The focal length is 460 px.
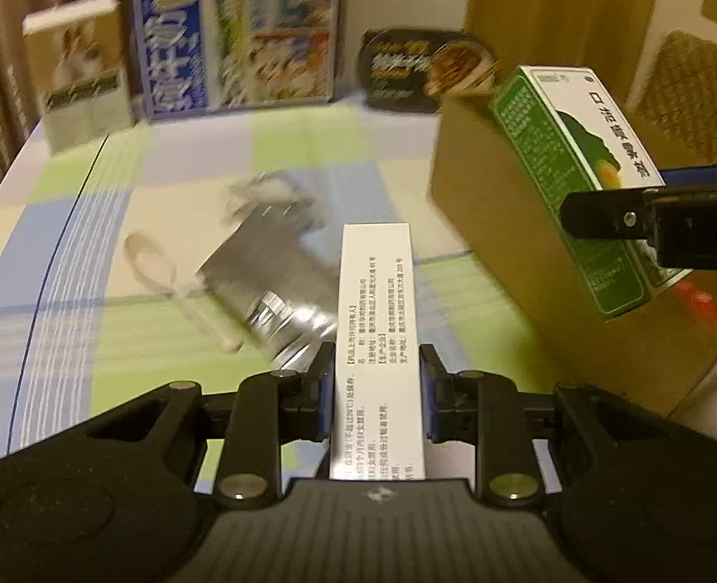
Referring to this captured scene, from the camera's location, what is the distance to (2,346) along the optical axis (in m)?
0.316

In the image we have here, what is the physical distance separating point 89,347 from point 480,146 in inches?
14.49

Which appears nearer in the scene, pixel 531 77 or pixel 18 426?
pixel 531 77

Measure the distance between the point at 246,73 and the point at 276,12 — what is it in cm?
9.6

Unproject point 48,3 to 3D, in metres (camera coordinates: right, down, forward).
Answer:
(-0.998, -0.860, 1.001)

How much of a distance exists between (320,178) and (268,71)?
0.208 metres

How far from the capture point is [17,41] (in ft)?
3.382

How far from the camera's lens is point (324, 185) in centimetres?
50.4

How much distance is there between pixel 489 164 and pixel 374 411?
0.296m

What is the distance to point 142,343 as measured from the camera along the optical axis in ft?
1.119

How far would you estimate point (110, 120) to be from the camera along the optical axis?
547mm

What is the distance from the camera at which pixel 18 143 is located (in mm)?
1247

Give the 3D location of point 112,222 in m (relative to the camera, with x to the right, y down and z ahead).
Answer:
(-0.260, -0.066, 0.437)

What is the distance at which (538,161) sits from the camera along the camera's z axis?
0.662 ft

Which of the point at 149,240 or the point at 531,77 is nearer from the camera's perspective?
the point at 531,77

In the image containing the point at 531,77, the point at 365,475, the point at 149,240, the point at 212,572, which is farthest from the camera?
the point at 149,240

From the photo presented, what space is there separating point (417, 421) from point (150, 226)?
1.313 ft

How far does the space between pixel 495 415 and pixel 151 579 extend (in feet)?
0.218

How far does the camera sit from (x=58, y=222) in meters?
0.430

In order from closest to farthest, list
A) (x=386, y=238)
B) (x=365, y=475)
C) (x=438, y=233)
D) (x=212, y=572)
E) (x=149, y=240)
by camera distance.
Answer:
(x=212, y=572) → (x=365, y=475) → (x=386, y=238) → (x=149, y=240) → (x=438, y=233)

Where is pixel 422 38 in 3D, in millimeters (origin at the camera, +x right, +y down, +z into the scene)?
(89, -354, 581)

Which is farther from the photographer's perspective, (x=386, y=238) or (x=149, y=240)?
(x=149, y=240)

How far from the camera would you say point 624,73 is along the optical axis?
2.889 feet
